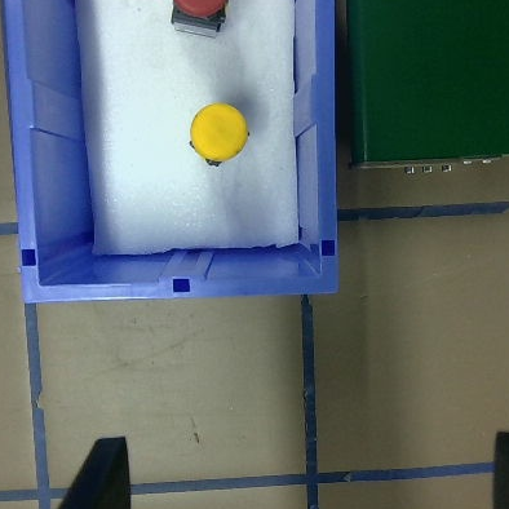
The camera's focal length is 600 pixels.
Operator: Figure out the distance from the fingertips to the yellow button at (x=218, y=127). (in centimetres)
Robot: Approx. 28.4 cm
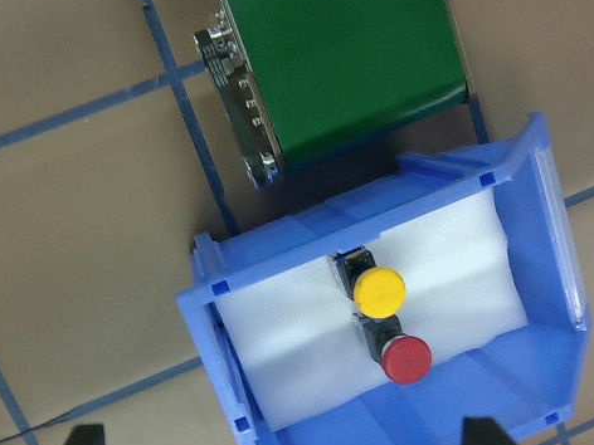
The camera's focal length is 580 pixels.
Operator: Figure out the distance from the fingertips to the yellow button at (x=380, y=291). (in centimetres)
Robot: Approx. 27.9 cm
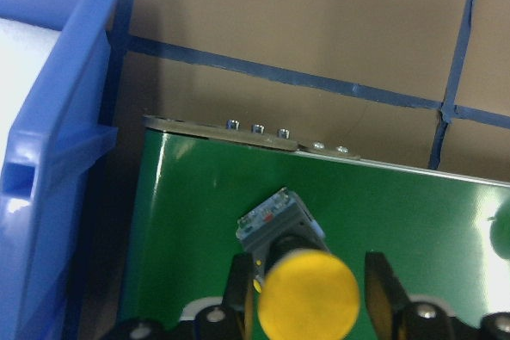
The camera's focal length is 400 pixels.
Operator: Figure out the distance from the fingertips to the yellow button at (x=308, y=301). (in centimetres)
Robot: Approx. 1.2 cm
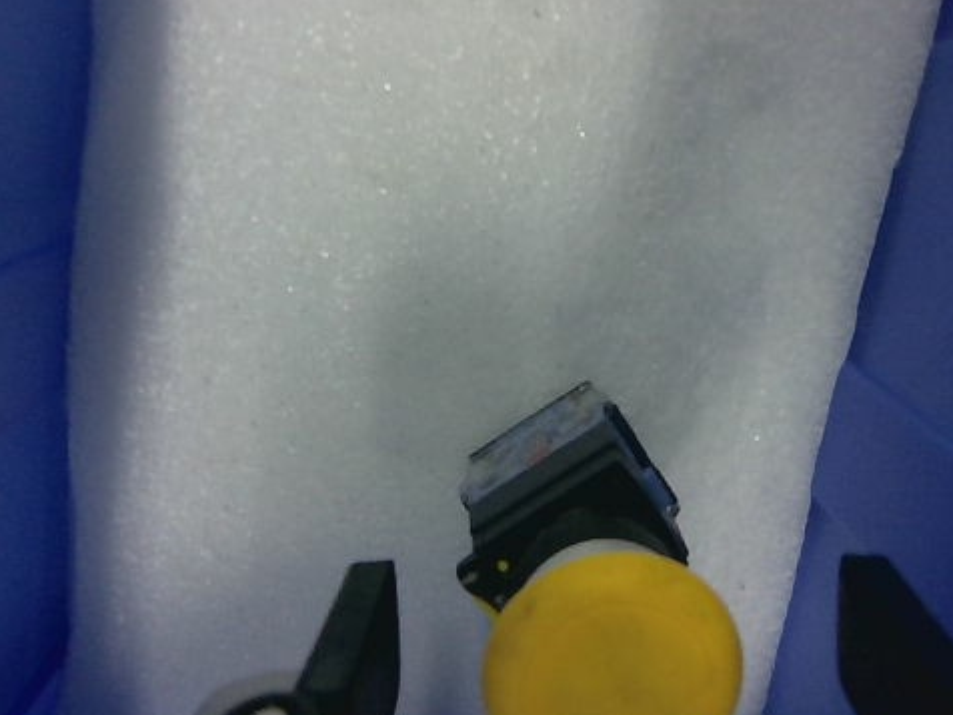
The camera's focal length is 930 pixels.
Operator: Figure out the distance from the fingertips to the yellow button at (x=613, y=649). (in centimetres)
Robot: Approx. 2.6 cm
